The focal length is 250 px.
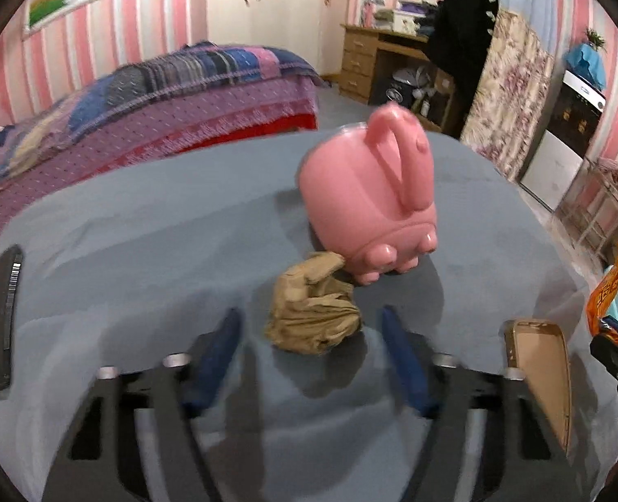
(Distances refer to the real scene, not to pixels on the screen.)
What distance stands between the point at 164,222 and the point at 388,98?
2.167 meters

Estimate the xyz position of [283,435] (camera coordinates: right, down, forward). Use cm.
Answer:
(-1.2, 8.7, 9.5)

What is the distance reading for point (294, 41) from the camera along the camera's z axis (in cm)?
186.9

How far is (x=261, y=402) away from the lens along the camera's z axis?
4.16 inches

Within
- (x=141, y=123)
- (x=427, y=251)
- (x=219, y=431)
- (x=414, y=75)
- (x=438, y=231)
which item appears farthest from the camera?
(x=414, y=75)

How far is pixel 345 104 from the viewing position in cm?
186.0

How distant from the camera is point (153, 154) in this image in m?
0.746

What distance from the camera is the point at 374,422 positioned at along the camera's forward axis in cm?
10.1

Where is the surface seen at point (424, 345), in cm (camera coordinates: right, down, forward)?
(4.3, 3.5, 8.2)

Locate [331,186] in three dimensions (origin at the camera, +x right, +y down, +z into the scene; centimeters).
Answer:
(1.2, -3.3, 12.7)

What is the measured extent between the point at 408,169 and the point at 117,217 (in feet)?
0.715

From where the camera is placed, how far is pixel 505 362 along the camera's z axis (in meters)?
0.116

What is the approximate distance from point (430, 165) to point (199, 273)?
140 millimetres

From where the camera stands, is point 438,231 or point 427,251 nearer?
point 427,251

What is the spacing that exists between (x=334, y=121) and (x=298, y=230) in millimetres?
1662

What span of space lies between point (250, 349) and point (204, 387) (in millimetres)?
59

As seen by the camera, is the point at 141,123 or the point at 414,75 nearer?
the point at 141,123

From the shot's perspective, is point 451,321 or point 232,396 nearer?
point 232,396

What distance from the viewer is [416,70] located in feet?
4.966

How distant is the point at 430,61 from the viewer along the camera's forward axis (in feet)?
4.159

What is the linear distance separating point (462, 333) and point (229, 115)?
3.255ft

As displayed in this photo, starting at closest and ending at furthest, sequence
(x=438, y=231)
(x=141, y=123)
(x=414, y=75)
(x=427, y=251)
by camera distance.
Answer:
(x=427, y=251), (x=438, y=231), (x=141, y=123), (x=414, y=75)

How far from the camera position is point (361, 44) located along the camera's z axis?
1.561 meters
